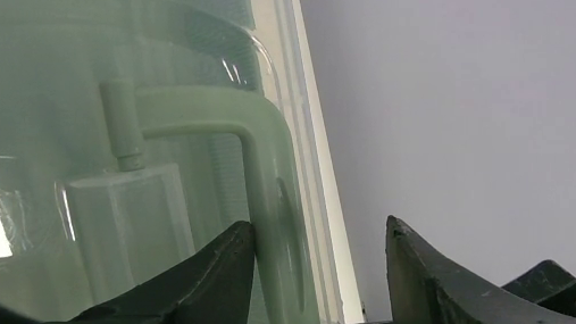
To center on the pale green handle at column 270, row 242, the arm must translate left.
